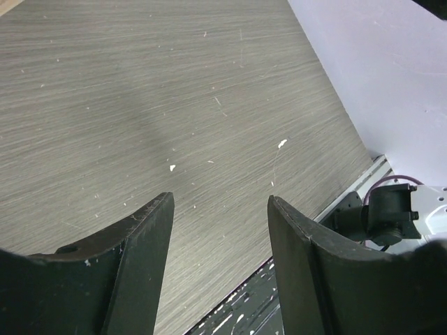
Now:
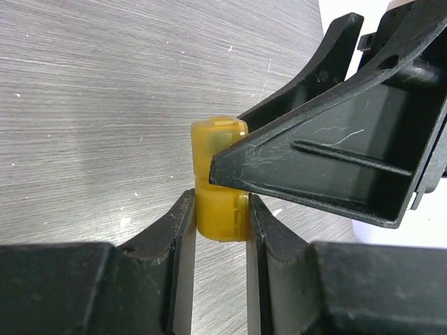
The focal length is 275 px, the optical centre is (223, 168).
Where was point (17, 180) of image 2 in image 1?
[104, 154]
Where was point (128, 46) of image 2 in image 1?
[136, 58]
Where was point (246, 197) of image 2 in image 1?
moved
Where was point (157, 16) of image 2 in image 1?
[146, 31]
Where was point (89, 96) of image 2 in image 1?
[124, 97]
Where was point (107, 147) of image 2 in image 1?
[146, 124]
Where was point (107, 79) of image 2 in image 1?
[130, 83]
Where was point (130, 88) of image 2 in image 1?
[147, 84]
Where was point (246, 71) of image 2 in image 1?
[222, 46]
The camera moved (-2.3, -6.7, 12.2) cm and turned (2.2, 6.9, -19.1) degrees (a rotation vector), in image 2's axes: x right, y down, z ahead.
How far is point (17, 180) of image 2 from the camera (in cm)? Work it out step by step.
In image 1: (104, 154)
Lens distortion: small
Without the rotation = (104, 154) rotated by (-2.2, -6.9, 19.1) degrees = (74, 118)
Shift in y = 118 - 180 = -62 px
Pixels from centre = 118 - 168 = -50 px
Depth = (focal length × move down - pixels from centre × move ahead) / shift = (275 × (-6.7) - (-50) × 12.2) / (-62) = (-1842.5 - (-610)) / (-62) = -1232.5 / (-62) = 19.9 cm
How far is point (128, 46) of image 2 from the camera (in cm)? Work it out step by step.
In image 1: (136, 58)
Lens distortion: small
Without the rotation = (136, 58) rotated by (-2.2, -6.9, 19.1) degrees = (141, 38)
Shift in x = 141 - 128 = 13 px
Pixels from centre = 141 - 223 = -82 px
Depth = (focal length × move right - pixels from centre × move ahead) / shift = (275 × (-2.3) - (-82) × 12.2) / 13 = (-632.5 - (-1000.4)) / 13 = 367.9 / 13 = 28.3 cm
